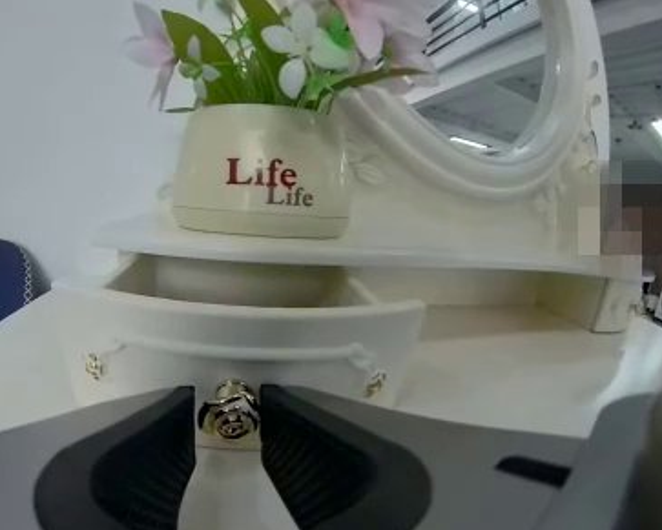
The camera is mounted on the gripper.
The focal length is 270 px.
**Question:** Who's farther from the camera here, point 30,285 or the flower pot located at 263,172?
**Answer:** Point 30,285.

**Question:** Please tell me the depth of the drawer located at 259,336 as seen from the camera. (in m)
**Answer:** About 0.10 m.

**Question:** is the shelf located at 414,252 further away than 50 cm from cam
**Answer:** No.

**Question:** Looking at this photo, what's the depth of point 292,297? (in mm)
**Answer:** About 173 mm.

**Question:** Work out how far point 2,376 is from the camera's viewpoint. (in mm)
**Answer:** About 85 mm.

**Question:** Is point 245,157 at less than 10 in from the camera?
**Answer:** Yes.

